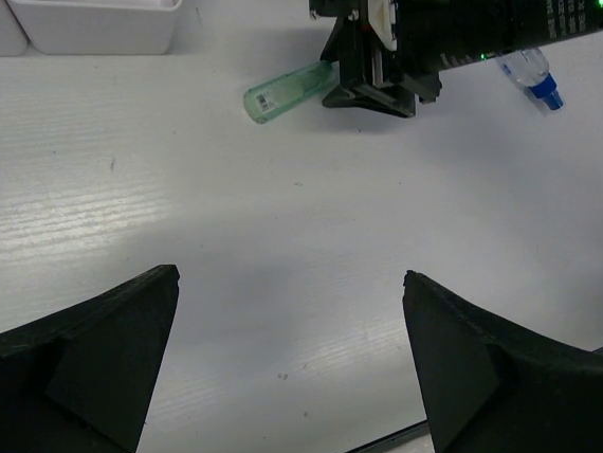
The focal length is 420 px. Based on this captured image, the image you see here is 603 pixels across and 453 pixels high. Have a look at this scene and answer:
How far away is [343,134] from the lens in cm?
36.8

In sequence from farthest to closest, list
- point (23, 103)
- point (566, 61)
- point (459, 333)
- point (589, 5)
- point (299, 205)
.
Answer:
point (566, 61), point (299, 205), point (23, 103), point (589, 5), point (459, 333)

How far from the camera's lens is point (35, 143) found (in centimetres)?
28.3

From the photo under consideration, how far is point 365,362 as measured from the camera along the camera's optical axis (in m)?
0.37

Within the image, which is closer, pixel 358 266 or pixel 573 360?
pixel 573 360

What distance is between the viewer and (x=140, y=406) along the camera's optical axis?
0.12m

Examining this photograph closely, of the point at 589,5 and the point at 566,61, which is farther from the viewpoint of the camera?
the point at 566,61

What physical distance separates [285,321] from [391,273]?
11.0 centimetres

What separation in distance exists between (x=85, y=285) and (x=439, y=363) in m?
0.26

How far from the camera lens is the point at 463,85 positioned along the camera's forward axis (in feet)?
1.37

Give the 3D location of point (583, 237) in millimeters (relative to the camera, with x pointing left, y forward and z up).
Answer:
(-329, 478, -13)

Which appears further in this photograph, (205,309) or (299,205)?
(299,205)

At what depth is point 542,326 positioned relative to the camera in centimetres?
45.2

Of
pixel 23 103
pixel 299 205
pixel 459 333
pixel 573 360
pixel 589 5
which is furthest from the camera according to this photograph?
pixel 299 205

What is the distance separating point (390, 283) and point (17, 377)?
13.41 inches

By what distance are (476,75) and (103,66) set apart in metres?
0.35

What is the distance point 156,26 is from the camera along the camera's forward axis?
269 mm

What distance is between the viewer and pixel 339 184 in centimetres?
36.6

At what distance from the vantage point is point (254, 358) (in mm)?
335

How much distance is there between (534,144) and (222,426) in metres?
0.42

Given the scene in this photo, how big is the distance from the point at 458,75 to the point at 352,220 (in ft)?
0.62

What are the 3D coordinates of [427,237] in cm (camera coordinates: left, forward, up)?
(-12.1, 39.8, -1.1)

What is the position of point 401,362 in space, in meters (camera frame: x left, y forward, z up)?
(-0.094, 0.385, -0.127)
